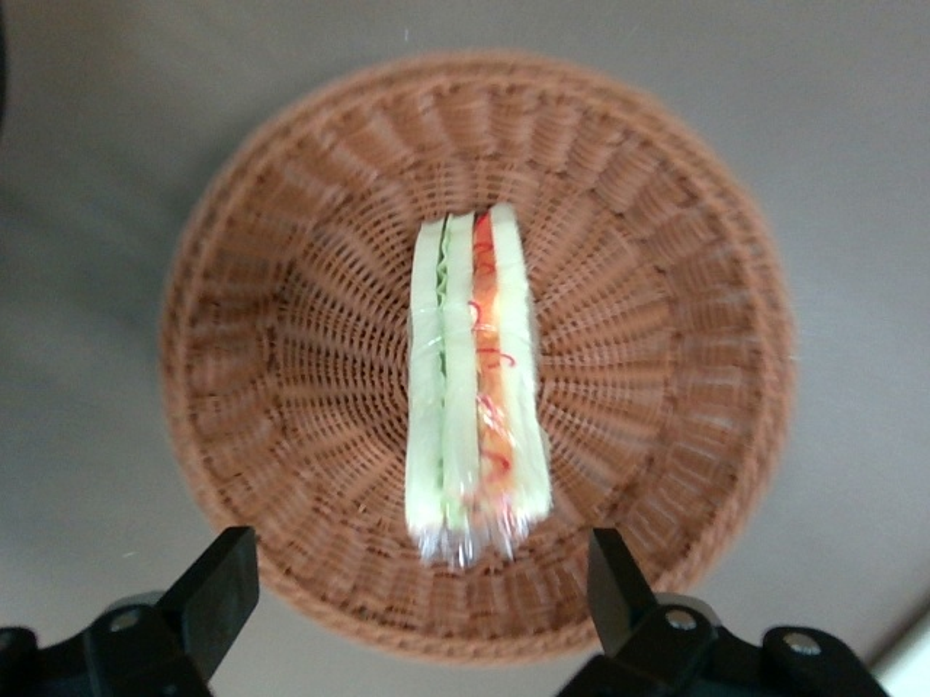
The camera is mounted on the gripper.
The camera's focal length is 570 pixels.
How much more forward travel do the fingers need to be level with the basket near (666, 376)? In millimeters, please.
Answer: 140 mm
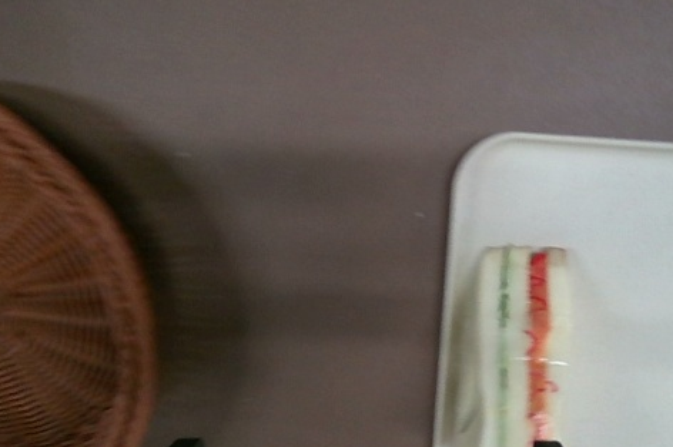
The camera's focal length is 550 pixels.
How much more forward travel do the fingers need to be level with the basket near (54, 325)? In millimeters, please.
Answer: 196 mm
